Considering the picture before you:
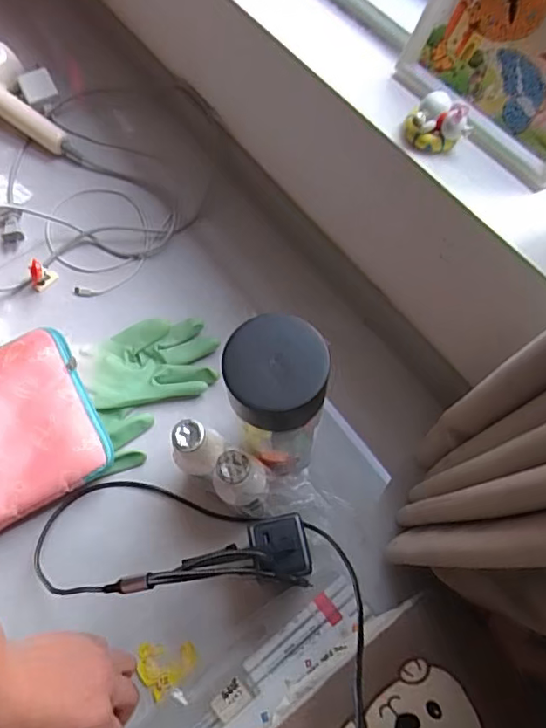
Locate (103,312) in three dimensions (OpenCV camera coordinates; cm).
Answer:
(-22.6, -6.9, 70.7)

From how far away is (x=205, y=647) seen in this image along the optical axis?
21.24 inches

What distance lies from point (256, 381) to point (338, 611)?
0.923 feet

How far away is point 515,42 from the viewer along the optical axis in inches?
17.28

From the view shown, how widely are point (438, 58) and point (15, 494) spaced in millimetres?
597

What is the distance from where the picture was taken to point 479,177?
1.458 feet

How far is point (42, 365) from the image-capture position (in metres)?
0.618

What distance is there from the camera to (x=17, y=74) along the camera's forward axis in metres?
0.836

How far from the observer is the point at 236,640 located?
1.759 ft

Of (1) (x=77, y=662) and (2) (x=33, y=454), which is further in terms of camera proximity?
(2) (x=33, y=454)

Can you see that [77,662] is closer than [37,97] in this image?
Yes

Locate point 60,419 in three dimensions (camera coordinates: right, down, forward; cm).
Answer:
(-23.6, 6.1, 59.0)

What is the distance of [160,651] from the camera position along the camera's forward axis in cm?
54.2

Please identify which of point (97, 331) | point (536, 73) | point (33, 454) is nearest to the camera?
point (536, 73)

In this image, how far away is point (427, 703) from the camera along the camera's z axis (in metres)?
0.423

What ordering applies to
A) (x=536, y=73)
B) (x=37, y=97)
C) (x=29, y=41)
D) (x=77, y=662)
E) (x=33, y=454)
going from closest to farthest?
1. (x=77, y=662)
2. (x=536, y=73)
3. (x=33, y=454)
4. (x=37, y=97)
5. (x=29, y=41)

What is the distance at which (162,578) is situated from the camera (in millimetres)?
414

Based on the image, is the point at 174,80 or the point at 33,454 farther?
the point at 174,80

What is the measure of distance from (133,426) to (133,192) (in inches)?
14.26

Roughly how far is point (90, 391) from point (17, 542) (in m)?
0.182

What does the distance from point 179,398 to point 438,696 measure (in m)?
0.397

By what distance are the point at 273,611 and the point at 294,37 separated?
71.5 centimetres

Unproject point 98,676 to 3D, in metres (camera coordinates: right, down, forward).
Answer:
(-0.129, 0.230, 0.393)
